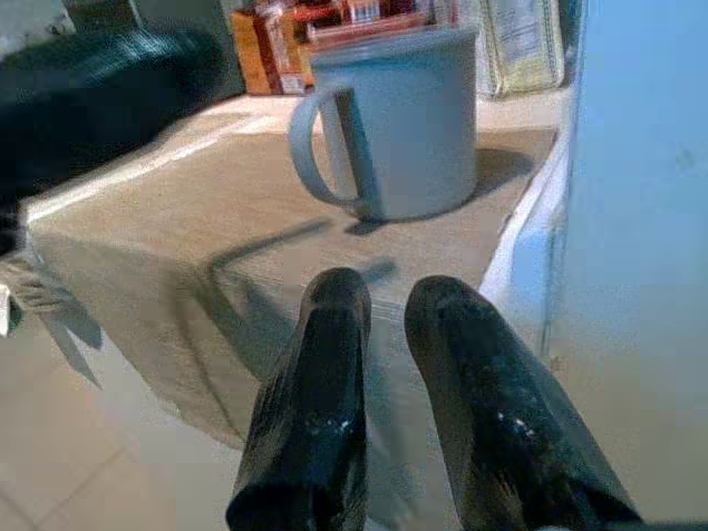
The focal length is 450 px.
What is the depth value of the point at (297, 86) in metres? Format: JSON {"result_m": 0.607}
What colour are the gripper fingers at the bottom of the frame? They're black.
The point at (561, 409) and the point at (452, 261): how much farther off is the second one in metres? Format: JSON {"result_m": 0.117}
What depth does the camera see the mug seen at (394, 123) at in metres? Format: JSON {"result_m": 0.189}
In this picture, how far from the camera is the point at (147, 248) in metres? Format: JSON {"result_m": 0.244}
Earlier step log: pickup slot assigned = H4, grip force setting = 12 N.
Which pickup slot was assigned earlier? The assigned pickup slot was H4.
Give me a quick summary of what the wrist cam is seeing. Two dark gripper fingers point toward a mug with a handle on a brown-topped surface, with colourful packages behind it.
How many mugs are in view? There's one mug.
